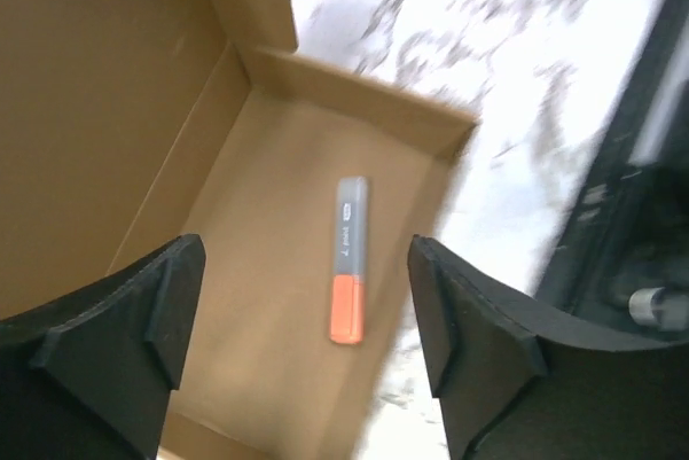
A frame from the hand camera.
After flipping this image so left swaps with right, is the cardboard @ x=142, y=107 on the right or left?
right
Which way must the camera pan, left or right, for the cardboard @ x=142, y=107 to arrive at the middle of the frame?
left
